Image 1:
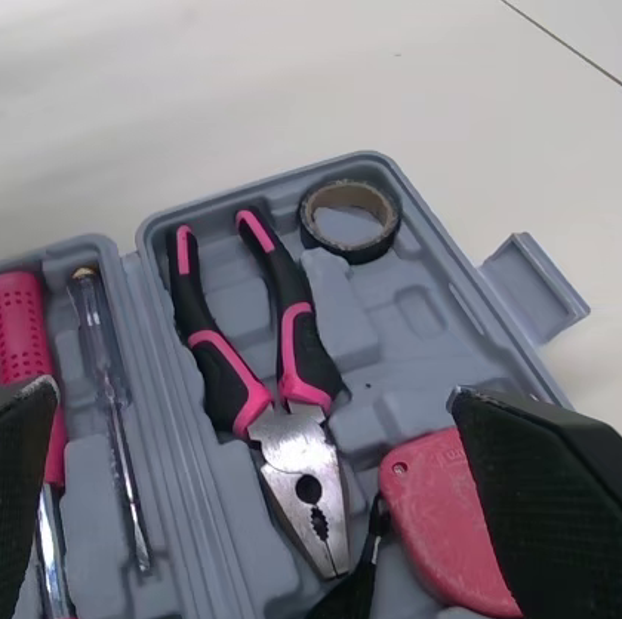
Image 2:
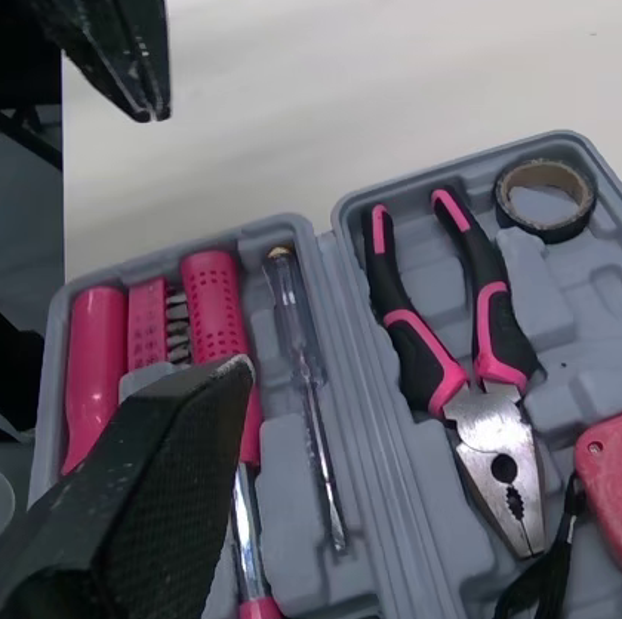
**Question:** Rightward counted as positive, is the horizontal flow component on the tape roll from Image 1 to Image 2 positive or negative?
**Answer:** positive

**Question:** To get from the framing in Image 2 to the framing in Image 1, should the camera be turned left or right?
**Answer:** right

